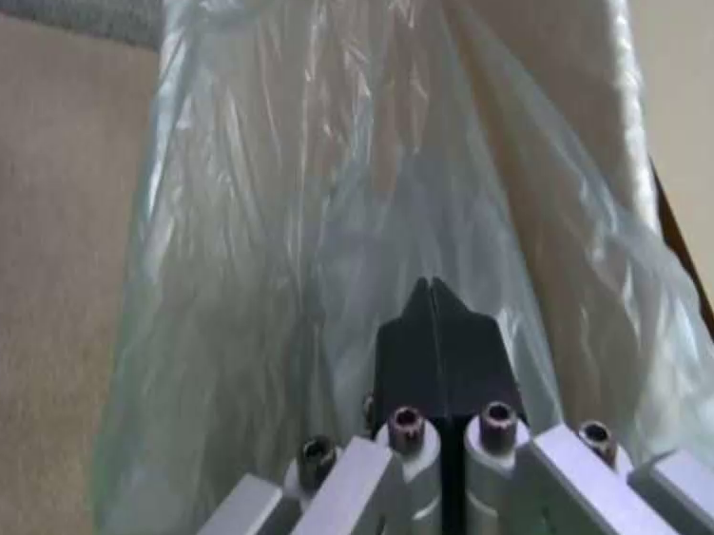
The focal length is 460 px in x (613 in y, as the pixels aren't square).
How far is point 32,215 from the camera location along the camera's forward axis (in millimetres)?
413

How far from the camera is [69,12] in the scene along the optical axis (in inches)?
19.31

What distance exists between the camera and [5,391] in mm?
365

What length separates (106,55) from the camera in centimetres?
49.0

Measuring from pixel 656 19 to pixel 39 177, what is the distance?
1.819 feet

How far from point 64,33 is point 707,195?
1.977 feet

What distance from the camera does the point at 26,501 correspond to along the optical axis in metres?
0.349

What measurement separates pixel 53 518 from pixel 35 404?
0.066 meters

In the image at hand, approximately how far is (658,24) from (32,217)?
557mm

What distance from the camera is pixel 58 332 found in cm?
39.5

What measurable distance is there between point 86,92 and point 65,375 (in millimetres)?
211

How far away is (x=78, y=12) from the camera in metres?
0.494

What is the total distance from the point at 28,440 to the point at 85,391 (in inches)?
1.67

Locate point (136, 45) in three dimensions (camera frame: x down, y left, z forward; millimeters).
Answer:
(-179, 235, 512)

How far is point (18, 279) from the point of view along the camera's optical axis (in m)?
0.393

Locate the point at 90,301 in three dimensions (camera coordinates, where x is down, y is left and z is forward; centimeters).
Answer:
(2.2, 22.6, 41.3)

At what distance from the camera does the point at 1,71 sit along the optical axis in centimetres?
43.8

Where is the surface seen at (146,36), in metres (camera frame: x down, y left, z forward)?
(-0.189, 0.228, 0.521)
